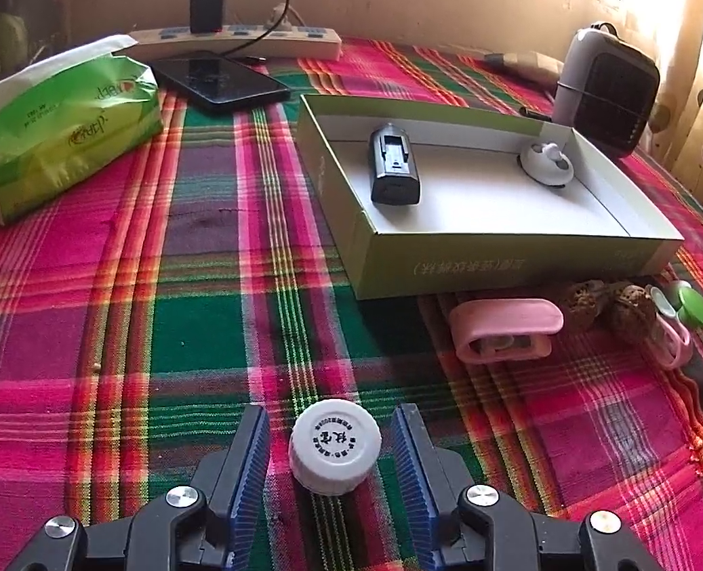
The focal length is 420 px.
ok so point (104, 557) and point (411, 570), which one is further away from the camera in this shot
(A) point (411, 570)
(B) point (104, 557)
A
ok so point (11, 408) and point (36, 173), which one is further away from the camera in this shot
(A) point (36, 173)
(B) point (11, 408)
A
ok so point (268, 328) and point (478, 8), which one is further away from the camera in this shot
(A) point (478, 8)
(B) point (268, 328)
A
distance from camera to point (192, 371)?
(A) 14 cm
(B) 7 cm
A
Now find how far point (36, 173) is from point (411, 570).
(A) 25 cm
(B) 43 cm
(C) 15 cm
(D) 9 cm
A
